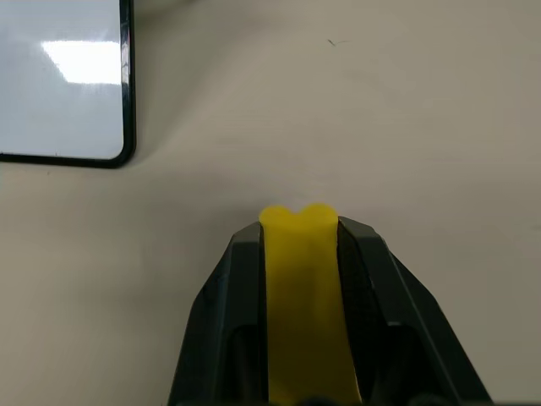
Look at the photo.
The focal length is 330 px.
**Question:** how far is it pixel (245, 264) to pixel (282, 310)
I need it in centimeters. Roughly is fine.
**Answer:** About 2 cm, straight-line.

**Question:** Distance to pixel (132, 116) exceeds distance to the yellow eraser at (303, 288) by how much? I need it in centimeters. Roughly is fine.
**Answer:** Looks like 7 cm.

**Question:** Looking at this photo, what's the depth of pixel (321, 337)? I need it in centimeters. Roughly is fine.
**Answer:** The camera is 8 cm from pixel (321, 337).

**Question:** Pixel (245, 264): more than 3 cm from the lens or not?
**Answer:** yep

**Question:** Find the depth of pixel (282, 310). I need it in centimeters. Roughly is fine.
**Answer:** 8 cm from the camera.

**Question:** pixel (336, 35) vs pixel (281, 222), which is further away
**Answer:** Probably pixel (336, 35).

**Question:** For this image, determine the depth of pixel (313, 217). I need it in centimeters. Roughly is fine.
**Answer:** Close to 9 cm.

